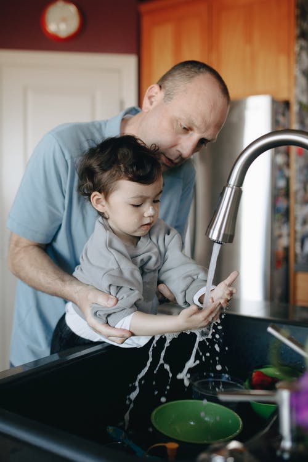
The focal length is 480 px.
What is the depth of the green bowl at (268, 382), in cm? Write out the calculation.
Endpoints: (289, 367), (258, 415)
True span ≈ 12.5 cm
Apparent span = √((289 - 258)² + (415 - 367)²) = 57 px
Distance from the camera = focal length × true span / apparent span = 480 × 12.5 / 57 = 105.3 cm
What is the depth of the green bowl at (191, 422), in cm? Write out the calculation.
Endpoints: (150, 418), (242, 425)
True span ≈ 17.3 cm
Apparent span = √((242 - 150)² + (425 - 418)²) = 92 px
Distance from the camera = focal length × true span / apparent span = 480 × 17.3 / 92 = 90.3 cm
